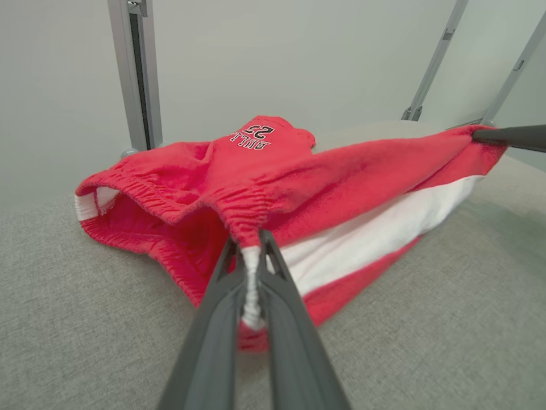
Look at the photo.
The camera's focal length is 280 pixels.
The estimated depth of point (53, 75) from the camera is 40.8cm.
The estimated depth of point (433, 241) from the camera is 23.8cm.
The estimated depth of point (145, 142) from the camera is 56.3cm.
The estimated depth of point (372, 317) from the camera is 17.2cm.
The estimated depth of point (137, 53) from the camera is 47.8cm.
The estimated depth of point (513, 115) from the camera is 98.5cm.
